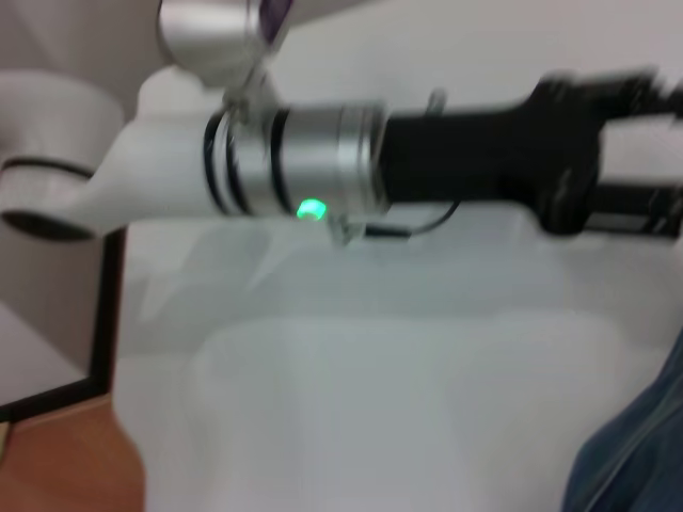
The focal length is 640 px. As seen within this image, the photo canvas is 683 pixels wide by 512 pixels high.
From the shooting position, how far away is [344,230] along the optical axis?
35.6 cm

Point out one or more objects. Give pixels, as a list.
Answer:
- shorts (640,448)

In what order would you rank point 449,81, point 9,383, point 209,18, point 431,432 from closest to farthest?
1. point 209,18
2. point 431,432
3. point 449,81
4. point 9,383

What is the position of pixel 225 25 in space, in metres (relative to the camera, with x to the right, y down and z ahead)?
(-0.045, -0.086, 0.240)

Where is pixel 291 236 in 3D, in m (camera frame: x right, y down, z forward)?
(-0.040, -0.015, 0.452)

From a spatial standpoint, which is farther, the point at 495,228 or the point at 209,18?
the point at 495,228

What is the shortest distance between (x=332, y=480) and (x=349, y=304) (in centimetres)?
11.0

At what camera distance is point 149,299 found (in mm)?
449

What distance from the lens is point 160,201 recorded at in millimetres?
318

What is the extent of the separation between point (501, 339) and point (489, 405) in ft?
0.133

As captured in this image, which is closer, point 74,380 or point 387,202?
point 387,202

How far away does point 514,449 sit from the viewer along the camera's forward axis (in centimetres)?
31.6

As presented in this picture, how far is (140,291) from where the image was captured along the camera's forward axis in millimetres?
456

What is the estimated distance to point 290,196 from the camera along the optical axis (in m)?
0.297

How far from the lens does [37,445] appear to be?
1.380 meters

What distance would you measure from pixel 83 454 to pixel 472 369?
1.205 meters

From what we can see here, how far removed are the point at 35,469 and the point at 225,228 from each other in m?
1.129

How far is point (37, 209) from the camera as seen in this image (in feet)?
1.100
